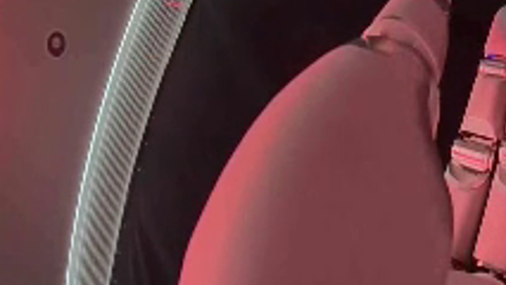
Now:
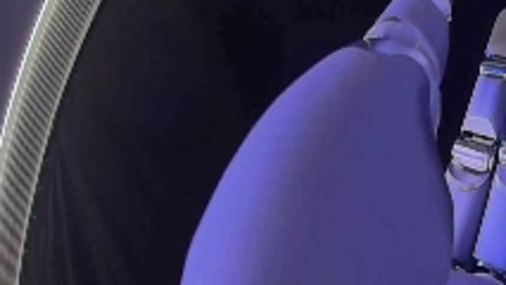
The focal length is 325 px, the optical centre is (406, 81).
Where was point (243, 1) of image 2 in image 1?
[307, 52]
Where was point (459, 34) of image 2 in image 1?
out of view
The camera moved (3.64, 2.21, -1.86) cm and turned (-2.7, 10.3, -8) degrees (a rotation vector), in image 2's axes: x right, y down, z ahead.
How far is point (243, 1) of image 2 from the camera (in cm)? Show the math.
Match in image 1: (307, 52)
Lens distortion: too large to triangulate
Depth ≈ 72.4 cm
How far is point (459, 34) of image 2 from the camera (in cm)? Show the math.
Match in image 1: out of view, so can't triangulate
Depth ≈ 61.0 cm
